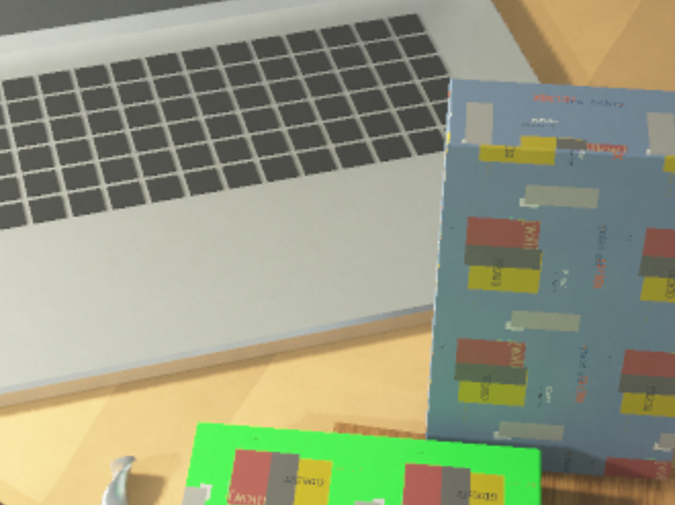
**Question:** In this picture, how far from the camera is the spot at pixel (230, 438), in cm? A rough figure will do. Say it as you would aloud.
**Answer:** seventy-three centimetres

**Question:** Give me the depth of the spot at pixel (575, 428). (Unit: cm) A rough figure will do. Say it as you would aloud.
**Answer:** seventy-two centimetres

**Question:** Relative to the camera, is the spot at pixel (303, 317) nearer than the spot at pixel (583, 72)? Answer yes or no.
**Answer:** yes

